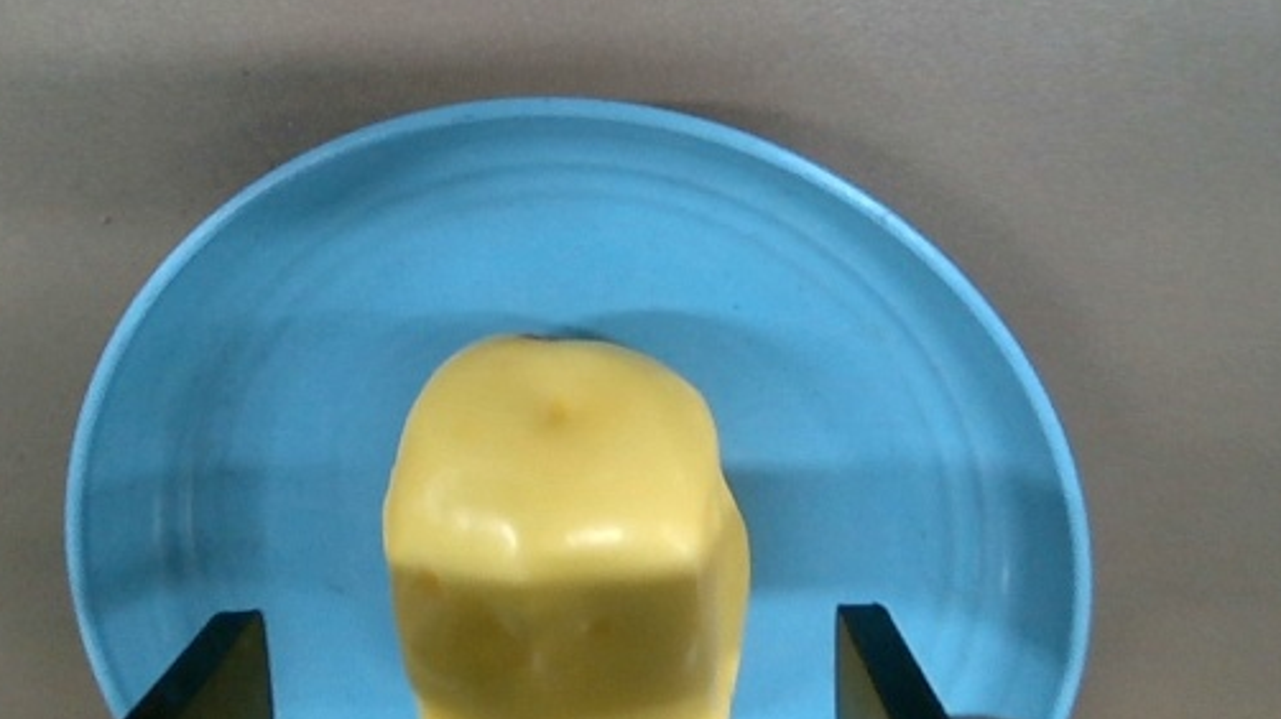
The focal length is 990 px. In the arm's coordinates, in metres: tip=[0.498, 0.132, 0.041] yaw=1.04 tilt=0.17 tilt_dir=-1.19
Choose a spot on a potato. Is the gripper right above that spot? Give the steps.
Potato: pixel (557, 551)
Going straight down, the gripper lands at: (558, 638)
Gap right in the picture ≈ -0.001 m
Gap up in the picture ≈ 0.015 m
Picture right, in the arm's axes = (cos(yaw), sin(yaw)) = (cos(1.04), sin(1.04)) = (0.506, 0.862)
Picture up, in the arm's axes = (-sin(yaw), cos(yaw)) = (-0.862, 0.506)
Move = gap right × picture right + gap up × picture up = -0.001 × (0.506, 0.862) + 0.015 × (-0.862, 0.506) = (-0.013, 0.007) m
New position = tip + move = (0.498, 0.132) + (-0.013, 0.007) = (0.485, 0.139) m
Length of the move = √((-0.013)² + 0.007²) = 0.015 m
Lined up (within 0.02 m)? 0.015 < 0.02, so yes
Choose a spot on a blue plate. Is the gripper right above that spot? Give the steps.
Blue plate: pixel (873, 340)
Going straight down, the gripper lands at: (558, 638)
Gap right in the picture ≈ 0.055 m
Gap up in the picture ≈ 0.042 m
Picture right, in the arm's axes = (cos(yaw), sin(yaw)) = (cos(1.04), sin(1.04)) = (0.506, 0.862)
Picture up, in the arm's axes = (-sin(yaw), cos(yaw)) = (-0.862, 0.506)
Move = gap right × picture right + gap up × picture up = 0.055 × (0.506, 0.862) + 0.042 × (-0.862, 0.506) = (-0.008, 0.069) m
New position = tip + move = (0.498, 0.132) + (-0.008, 0.069) = (0.490, 0.201) m
Length of the move = √((-0.008)² + 0.069²) = 0.069 m
Lined up (within 0.02 m)? 0.069 ≥ 0.02, so no
